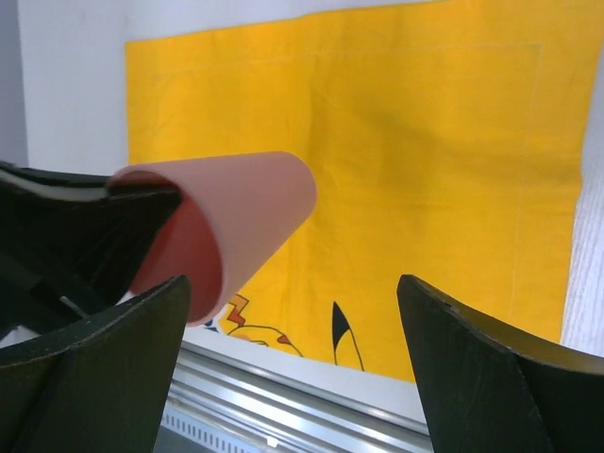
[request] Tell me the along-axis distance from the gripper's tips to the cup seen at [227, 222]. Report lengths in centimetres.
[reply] 3.3
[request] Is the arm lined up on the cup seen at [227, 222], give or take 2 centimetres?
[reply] nope
